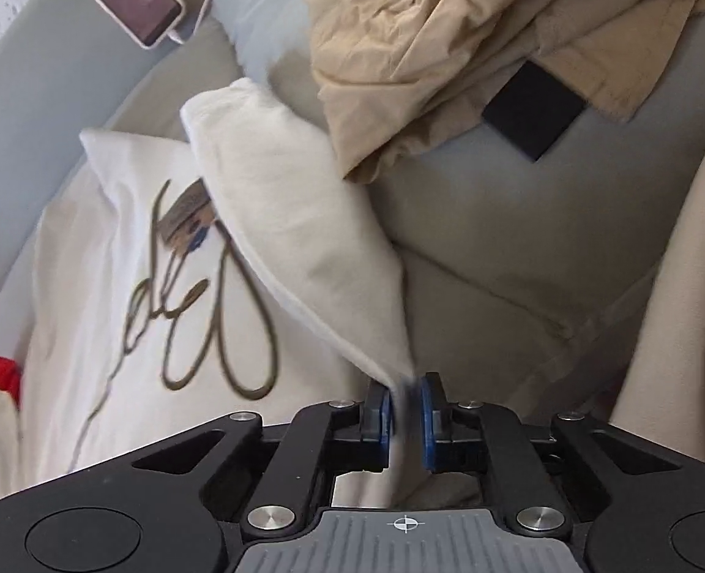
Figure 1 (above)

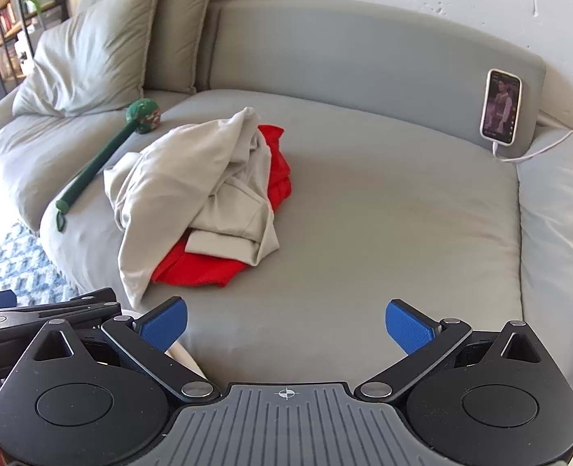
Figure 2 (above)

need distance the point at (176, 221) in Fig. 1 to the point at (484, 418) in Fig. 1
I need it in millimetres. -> About 199 millimetres.
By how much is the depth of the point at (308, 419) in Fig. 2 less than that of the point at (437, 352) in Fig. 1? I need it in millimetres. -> 98 millimetres.
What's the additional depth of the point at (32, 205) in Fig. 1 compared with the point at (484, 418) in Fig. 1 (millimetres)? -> About 512 millimetres.
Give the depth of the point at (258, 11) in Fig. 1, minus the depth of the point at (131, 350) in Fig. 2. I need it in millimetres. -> 206 millimetres.
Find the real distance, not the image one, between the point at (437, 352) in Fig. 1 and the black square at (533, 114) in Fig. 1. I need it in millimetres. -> About 85 millimetres.
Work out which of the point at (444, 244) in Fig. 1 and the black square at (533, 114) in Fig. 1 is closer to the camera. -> The black square at (533, 114) in Fig. 1.
